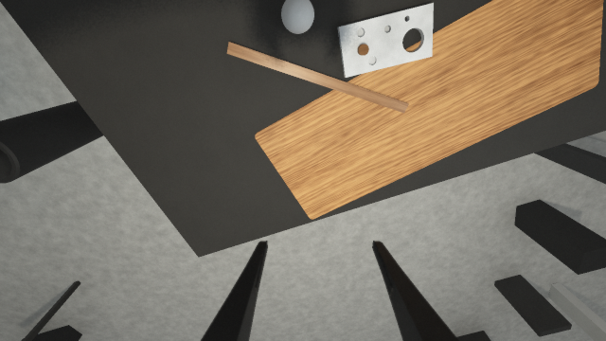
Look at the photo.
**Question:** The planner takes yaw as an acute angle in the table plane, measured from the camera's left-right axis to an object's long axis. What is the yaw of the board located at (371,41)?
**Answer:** 13°

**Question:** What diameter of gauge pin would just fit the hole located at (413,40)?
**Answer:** 3.1 cm

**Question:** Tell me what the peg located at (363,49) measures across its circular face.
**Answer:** 1.5 cm

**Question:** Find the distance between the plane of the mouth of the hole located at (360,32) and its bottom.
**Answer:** 0.6 cm

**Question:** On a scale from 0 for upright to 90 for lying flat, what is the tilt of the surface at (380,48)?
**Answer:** 90°

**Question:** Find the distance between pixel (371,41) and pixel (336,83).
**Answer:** 7.4 cm

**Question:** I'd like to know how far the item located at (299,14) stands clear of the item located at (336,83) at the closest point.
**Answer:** 3.9 cm

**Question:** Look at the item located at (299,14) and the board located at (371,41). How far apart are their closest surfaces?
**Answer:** 3.8 cm

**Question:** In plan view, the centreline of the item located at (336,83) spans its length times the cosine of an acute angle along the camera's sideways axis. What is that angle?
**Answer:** 18°

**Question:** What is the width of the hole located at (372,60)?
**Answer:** 1.2 cm

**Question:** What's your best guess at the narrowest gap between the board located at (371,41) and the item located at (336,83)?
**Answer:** 0.6 cm

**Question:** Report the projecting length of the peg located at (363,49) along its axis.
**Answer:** 0.8 cm

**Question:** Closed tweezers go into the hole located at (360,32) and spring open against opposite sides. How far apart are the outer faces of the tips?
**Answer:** 1.2 cm

